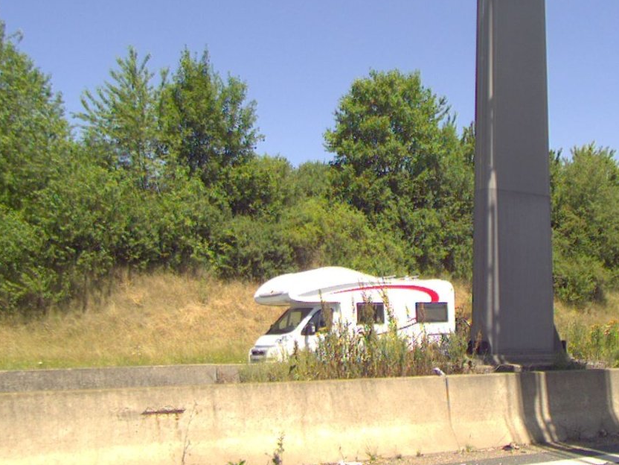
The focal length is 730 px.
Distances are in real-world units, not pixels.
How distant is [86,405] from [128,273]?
28256mm

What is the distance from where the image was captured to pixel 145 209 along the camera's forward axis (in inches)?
1375

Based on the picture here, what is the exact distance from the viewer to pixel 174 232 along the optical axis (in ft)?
119

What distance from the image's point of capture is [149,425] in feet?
20.1

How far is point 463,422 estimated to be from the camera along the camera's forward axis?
7659 millimetres

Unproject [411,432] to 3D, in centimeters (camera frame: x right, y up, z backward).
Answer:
(103, -194, -724)

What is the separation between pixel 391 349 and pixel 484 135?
119 inches

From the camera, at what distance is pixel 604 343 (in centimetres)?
958

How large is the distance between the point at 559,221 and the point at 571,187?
2.70m

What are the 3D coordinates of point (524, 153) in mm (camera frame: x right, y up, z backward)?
(2795, 976, -9575)

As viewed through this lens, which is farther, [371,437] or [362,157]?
[362,157]

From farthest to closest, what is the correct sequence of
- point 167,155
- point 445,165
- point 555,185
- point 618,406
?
point 555,185 → point 445,165 → point 167,155 → point 618,406

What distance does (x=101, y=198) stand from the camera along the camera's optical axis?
3205 cm

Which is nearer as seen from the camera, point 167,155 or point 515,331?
point 515,331

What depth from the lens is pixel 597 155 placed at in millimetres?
56829

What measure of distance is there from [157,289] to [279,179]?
12.4 meters

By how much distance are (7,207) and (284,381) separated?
28.1 metres

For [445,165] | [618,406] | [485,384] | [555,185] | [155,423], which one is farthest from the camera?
[555,185]

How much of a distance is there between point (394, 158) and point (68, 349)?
79.8 ft

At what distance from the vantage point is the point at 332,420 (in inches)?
275

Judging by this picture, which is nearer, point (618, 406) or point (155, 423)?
point (155, 423)

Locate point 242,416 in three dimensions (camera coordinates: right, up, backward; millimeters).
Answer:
(-609, -1591, -6514)

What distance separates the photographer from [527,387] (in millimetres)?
8256
